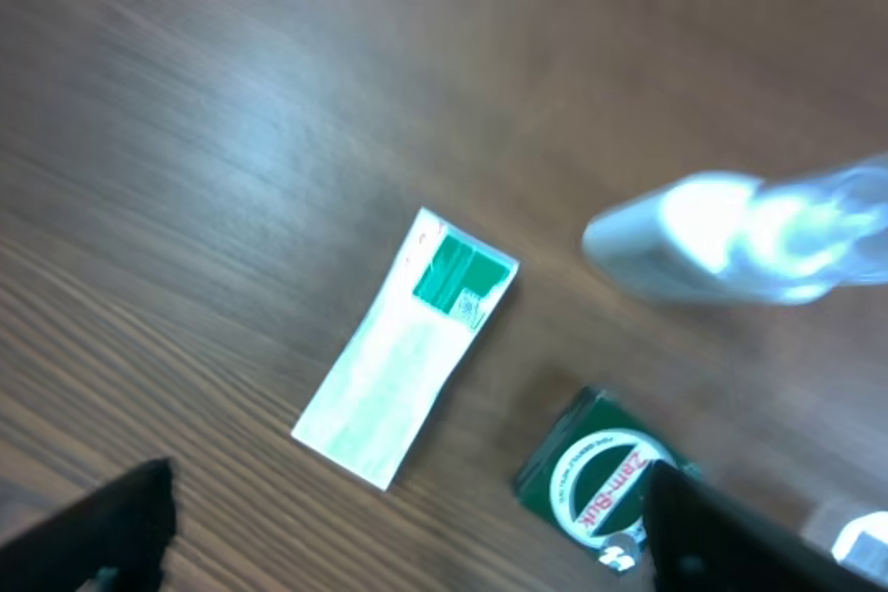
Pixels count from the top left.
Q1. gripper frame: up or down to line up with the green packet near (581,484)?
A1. Down.

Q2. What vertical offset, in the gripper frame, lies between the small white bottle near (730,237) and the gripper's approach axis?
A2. Up 16 mm.

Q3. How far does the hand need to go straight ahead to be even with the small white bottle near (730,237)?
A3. Roughly 87 mm.

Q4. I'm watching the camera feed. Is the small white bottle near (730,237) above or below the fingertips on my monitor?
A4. Above.

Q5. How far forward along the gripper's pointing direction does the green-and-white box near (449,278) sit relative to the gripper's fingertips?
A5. Roughly 149 mm.

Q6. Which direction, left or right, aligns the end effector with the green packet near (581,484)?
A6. Right.

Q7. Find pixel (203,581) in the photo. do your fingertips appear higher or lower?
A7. Higher.

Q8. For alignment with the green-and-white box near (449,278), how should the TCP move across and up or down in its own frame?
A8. Right 16 mm, down 26 mm.

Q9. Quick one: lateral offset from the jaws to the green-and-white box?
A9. Right 16 mm.

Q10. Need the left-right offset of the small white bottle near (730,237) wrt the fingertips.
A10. Right 99 mm.

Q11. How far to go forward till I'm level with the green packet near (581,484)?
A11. Roughly 111 mm.

